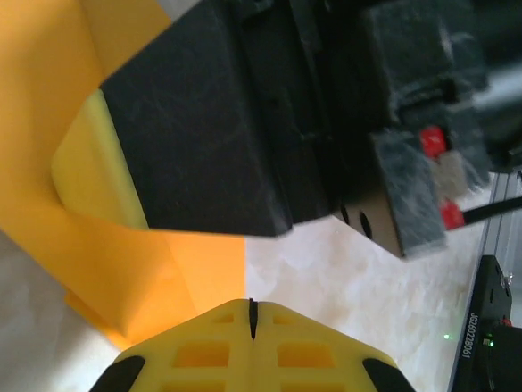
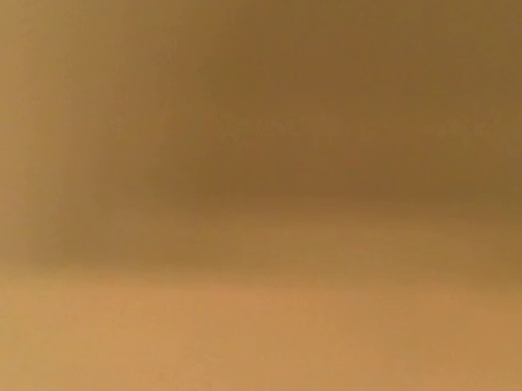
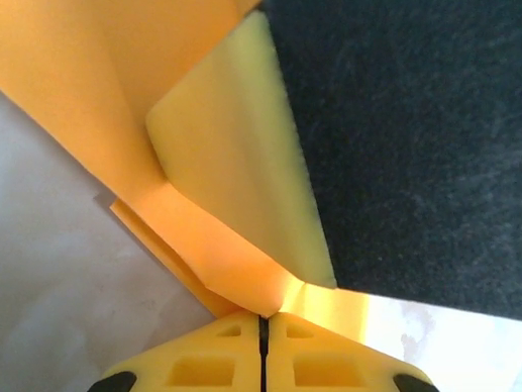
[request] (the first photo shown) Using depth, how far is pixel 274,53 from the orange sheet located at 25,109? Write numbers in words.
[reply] Eight centimetres
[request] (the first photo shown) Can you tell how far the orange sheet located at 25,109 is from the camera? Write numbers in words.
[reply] Ten centimetres
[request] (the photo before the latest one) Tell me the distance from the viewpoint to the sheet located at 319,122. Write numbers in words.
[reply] Thirteen centimetres
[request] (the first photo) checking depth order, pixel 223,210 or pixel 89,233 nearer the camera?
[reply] Pixel 223,210
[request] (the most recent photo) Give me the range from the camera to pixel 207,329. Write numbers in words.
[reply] Eight centimetres
